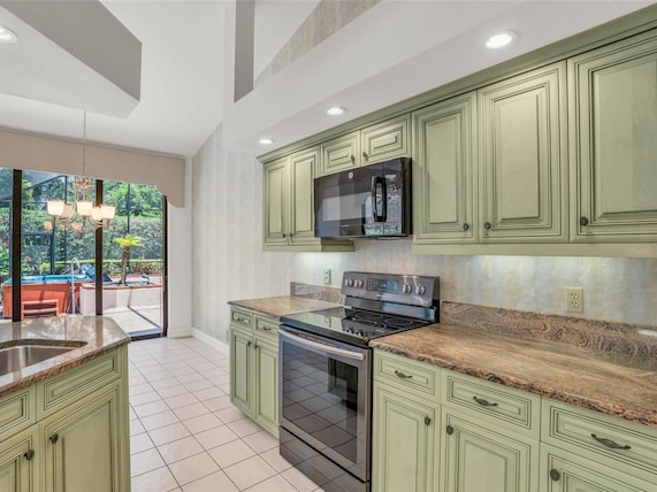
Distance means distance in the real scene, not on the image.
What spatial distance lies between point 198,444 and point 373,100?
2.61m

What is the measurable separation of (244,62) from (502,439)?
3.09m

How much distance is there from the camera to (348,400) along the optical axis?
6.36 ft

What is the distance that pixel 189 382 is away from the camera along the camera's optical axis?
3710 mm

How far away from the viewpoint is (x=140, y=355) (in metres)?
4.57

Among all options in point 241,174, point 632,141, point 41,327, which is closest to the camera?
point 632,141

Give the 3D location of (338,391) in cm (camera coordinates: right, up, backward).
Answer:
(6, -82, -199)

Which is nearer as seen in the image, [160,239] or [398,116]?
[398,116]

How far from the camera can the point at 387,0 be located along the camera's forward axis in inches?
66.5

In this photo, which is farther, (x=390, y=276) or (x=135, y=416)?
(x=135, y=416)

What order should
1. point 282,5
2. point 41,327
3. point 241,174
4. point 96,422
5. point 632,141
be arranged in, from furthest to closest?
1. point 241,174
2. point 282,5
3. point 41,327
4. point 96,422
5. point 632,141

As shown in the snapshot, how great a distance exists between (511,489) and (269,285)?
281 cm

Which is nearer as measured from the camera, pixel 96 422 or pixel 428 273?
pixel 96 422

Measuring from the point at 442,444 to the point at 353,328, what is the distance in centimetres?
73

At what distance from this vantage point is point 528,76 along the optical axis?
5.13 ft

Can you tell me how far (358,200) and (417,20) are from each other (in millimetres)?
1032

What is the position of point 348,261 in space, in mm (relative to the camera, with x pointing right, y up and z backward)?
(157, -126, -2847)

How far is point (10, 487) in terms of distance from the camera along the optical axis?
121 cm

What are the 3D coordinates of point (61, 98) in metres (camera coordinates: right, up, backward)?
(-1.43, 0.79, -1.88)

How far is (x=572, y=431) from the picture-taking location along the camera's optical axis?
46.0 inches

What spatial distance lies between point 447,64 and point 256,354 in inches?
88.8

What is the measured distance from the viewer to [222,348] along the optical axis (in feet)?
15.4

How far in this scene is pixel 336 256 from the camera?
2.96 meters
